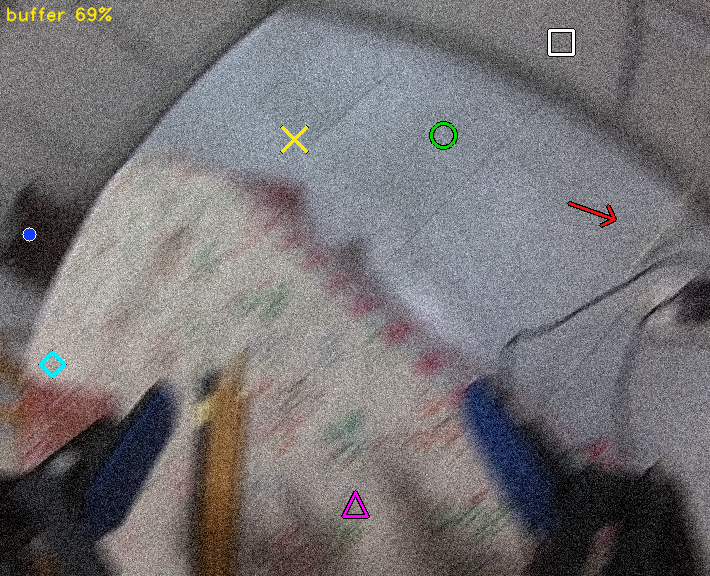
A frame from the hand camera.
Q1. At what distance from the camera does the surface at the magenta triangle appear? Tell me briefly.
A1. The surface at the magenta triangle sits about 0.194 m away.

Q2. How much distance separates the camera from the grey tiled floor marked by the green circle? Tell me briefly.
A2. It's 0.557 m away.

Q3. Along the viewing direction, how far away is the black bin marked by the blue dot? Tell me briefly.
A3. About 0.705 m from the camera.

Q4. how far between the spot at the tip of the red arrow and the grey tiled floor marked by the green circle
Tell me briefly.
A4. Close to 0.312 m.

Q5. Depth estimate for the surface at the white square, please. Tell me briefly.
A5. Roughly 0.344 m.

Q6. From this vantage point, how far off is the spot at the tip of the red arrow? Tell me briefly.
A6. That's 0.409 m.

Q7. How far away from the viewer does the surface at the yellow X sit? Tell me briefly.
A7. About 0.694 m.

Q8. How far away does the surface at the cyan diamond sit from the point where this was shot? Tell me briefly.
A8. The camera is 0.380 m from the surface at the cyan diamond.

